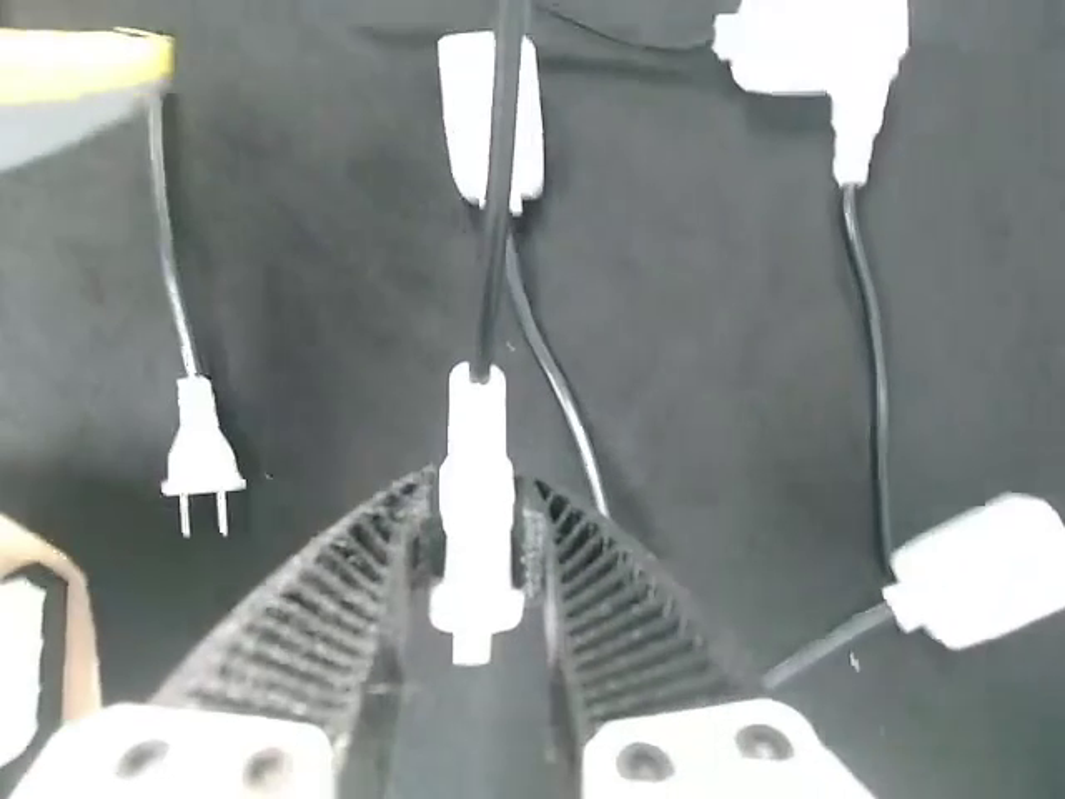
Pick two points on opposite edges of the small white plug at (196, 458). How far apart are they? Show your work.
Physical size ≈ 2.1 cm
Endpoints: (168, 469), (229, 447)
Size in the image = √((229 - 168)² + (469 - 447)²) = 65 px
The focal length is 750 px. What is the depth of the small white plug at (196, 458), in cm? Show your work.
Distance from the camera = focal length · physical size / size in the image = 750 · 2.1 / 65 = 24.2 cm
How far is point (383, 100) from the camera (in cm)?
27.0
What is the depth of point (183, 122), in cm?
27.2
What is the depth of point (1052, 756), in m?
0.246
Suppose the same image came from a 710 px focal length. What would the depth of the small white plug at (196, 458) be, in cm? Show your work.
Distance from the camera = focal length · physical size / size in the image = 710 · 2.1 / 65 = 22.9 cm
